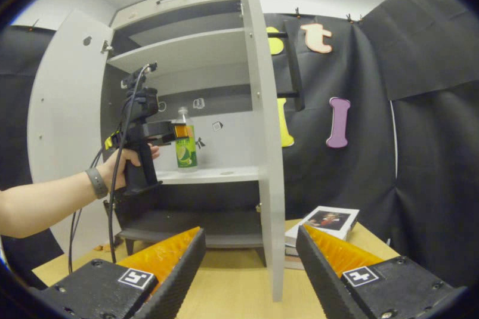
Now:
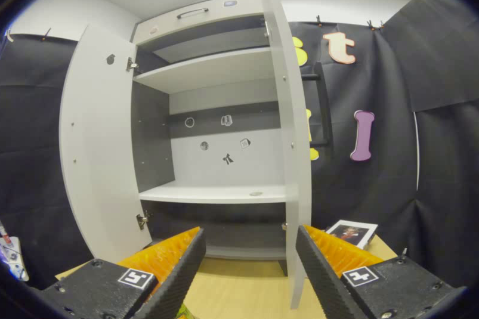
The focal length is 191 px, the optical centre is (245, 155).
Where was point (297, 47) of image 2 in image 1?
[273, 35]
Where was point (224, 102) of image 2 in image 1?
[197, 85]
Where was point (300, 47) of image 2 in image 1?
[276, 35]
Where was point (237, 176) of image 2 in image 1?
[208, 158]
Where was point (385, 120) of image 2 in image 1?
[361, 108]
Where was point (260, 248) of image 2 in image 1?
[234, 235]
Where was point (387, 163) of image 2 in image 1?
[364, 151]
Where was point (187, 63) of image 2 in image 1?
[161, 43]
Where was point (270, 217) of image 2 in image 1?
[245, 202]
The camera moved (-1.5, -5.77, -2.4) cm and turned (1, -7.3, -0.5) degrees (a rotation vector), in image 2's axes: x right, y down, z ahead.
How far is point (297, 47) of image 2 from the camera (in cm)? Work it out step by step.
Match in image 1: (273, 35)
Lens distortion: too large to triangulate
Depth: about 88.1 cm
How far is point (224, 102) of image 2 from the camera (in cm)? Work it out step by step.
Match in image 1: (197, 85)
Lens distortion: too large to triangulate
Depth: about 71.0 cm
